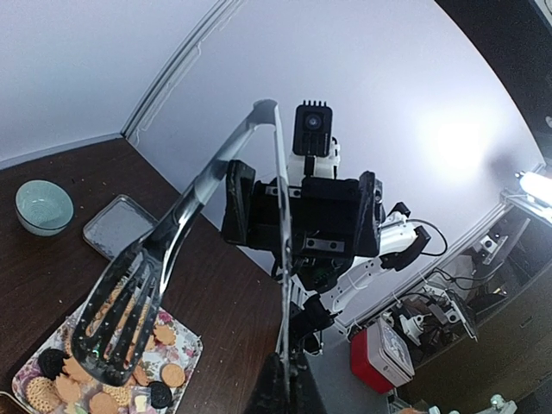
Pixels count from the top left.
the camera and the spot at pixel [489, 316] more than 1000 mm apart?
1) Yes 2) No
1)
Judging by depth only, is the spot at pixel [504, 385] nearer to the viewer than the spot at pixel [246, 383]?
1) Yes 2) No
2)
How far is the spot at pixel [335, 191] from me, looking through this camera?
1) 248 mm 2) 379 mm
1)
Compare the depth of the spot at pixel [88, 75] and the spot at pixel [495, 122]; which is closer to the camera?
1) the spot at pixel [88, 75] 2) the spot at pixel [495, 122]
1)
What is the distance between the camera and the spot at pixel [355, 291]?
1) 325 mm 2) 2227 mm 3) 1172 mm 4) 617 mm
4)
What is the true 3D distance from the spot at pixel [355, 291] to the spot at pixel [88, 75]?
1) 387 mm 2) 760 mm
2)
